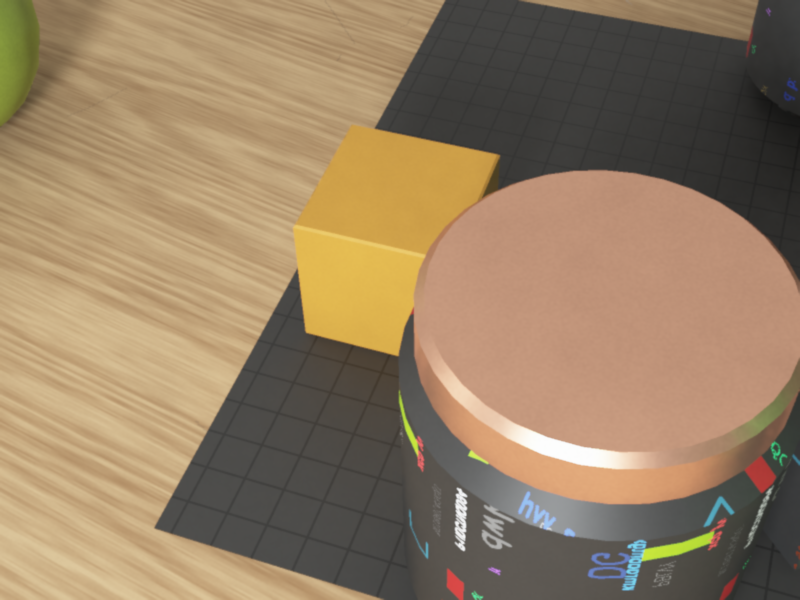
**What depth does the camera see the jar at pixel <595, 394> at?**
20.3 cm

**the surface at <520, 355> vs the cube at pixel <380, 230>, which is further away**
The cube at pixel <380, 230>

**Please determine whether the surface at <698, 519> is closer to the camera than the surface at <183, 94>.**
Yes

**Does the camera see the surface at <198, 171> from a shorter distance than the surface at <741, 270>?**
No

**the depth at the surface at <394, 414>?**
31.8 cm

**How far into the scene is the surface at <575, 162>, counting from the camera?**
38.4 cm

